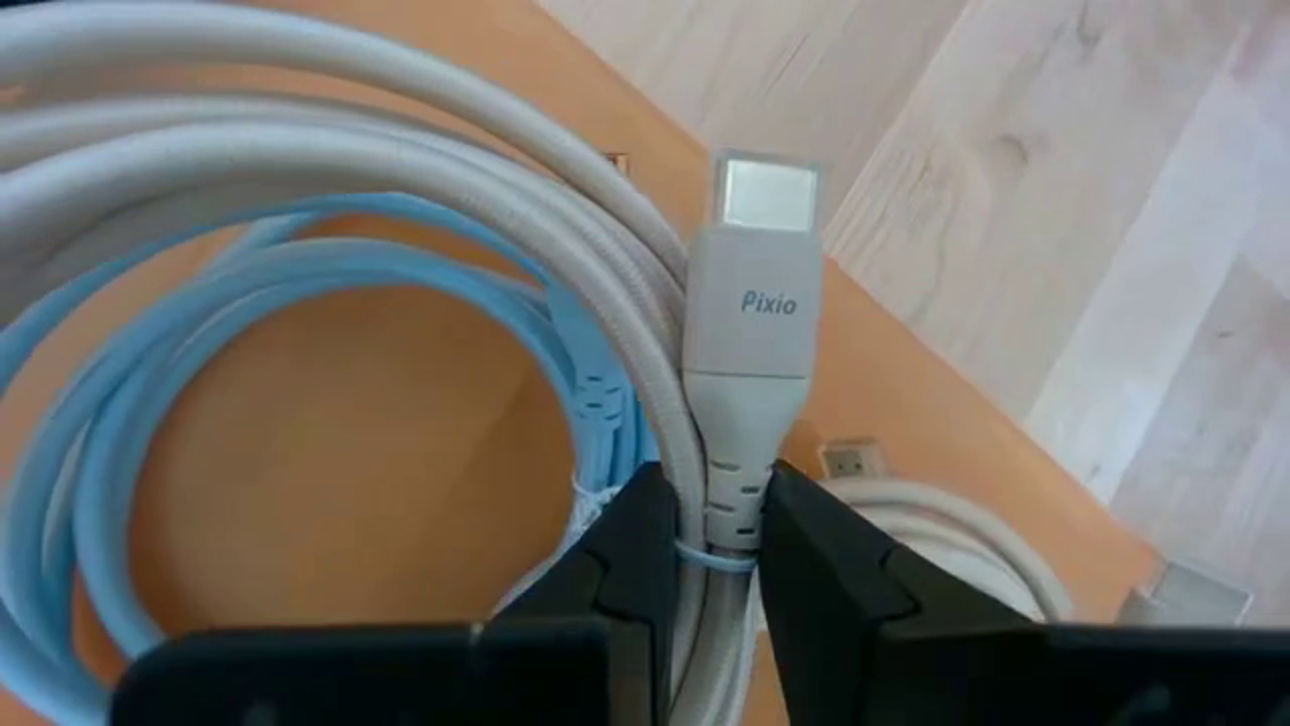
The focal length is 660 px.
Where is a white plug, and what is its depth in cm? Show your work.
Position in the image: (754, 283)
Opposite edges: (738, 549), (762, 159)
Apparent span = sqrt((762 - 738)^2 + (549 - 159)^2) = 391 px
Real span: about 5.6 cm
Distance from the camera = focal length * real span / apparent span = 660 * 5.6 / 391 = 9.5 cm
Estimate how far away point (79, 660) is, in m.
0.120
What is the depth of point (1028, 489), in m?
0.208
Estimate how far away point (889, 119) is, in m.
0.193
